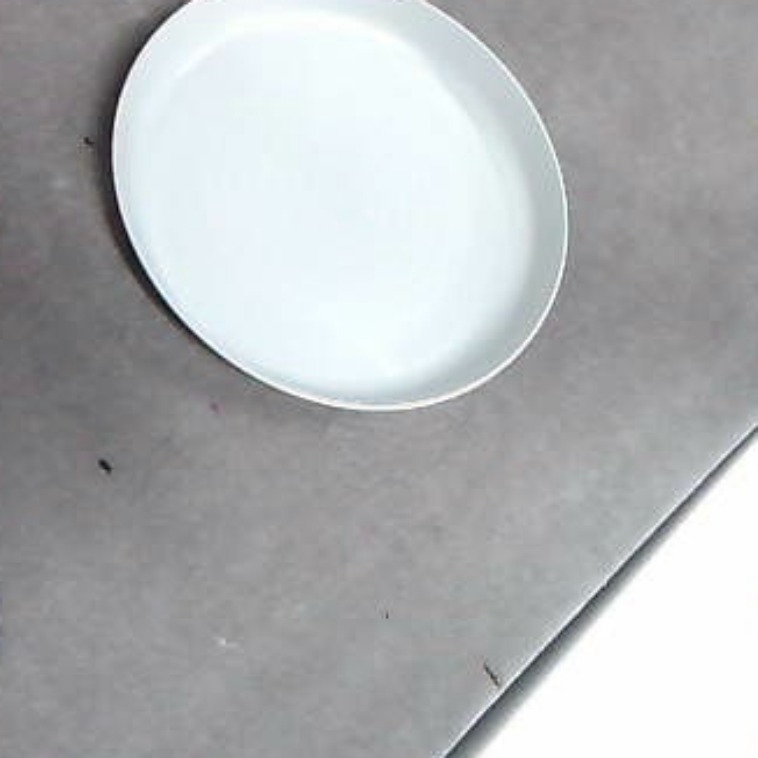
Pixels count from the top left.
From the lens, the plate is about 427 mm away.
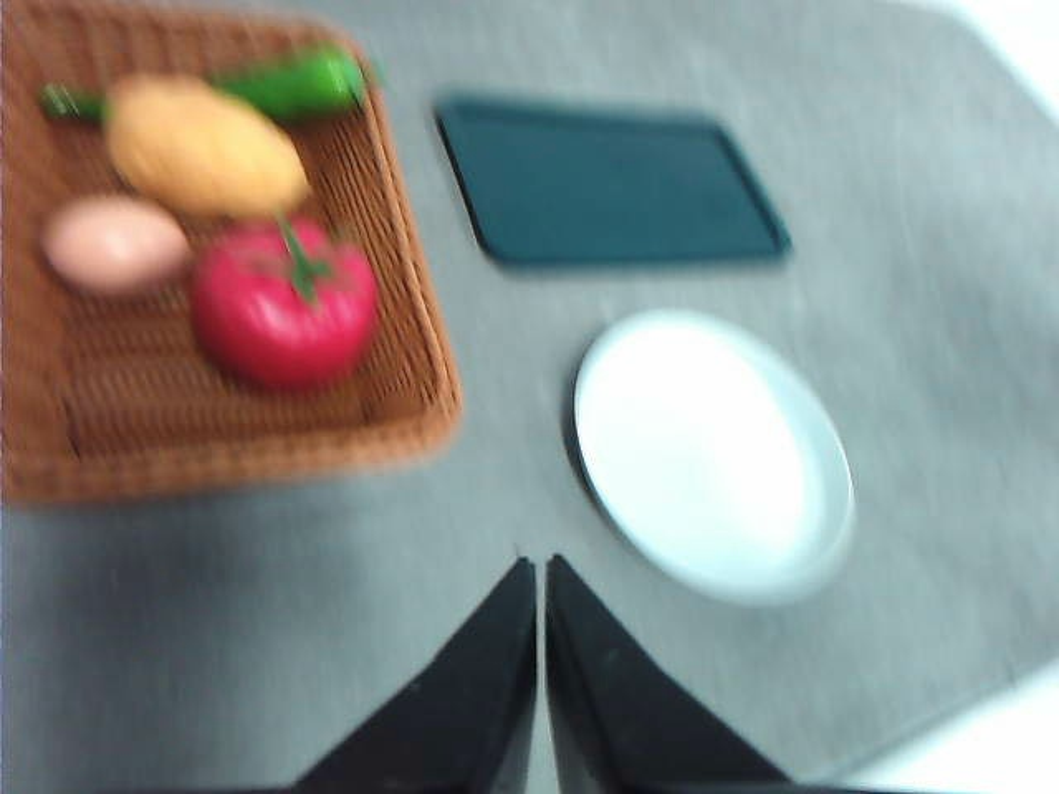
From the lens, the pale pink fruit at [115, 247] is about 346 mm away.
